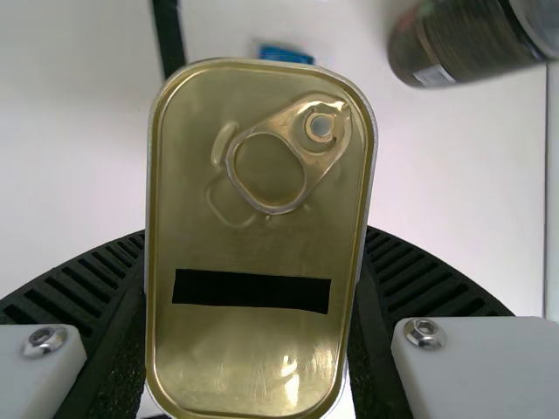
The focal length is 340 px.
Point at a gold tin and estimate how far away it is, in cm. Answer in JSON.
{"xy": [263, 146], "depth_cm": 8.2}
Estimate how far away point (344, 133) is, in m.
0.082
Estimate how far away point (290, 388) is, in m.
0.091
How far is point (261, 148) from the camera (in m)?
0.082
